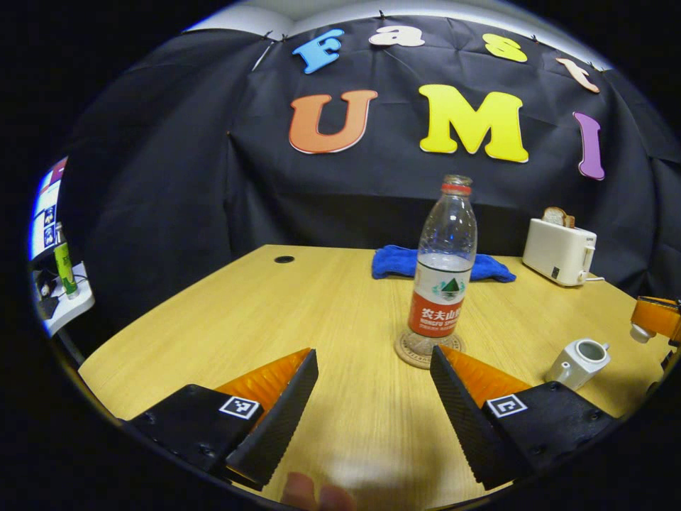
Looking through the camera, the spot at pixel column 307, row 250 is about 60.1 centimeters away.
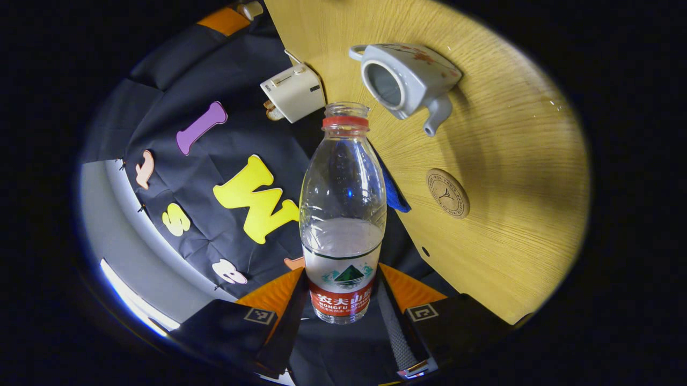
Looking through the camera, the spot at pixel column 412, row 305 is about 6.9 centimeters away.
